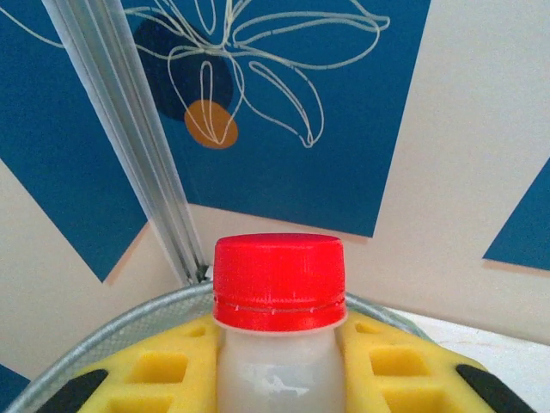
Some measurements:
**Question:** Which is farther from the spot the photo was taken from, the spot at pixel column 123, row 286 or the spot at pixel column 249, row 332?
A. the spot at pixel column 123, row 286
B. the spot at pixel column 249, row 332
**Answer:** A

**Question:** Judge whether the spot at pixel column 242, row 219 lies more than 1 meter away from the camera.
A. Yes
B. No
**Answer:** B

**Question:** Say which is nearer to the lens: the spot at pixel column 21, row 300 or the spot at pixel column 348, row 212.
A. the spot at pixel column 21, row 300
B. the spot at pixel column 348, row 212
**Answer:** A

